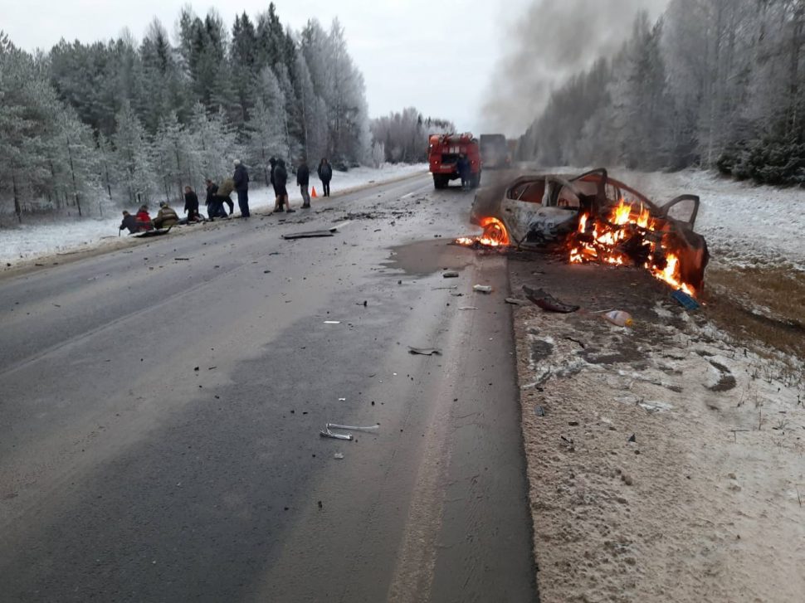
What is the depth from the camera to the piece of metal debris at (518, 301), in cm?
685.7
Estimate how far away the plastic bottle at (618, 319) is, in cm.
601.2
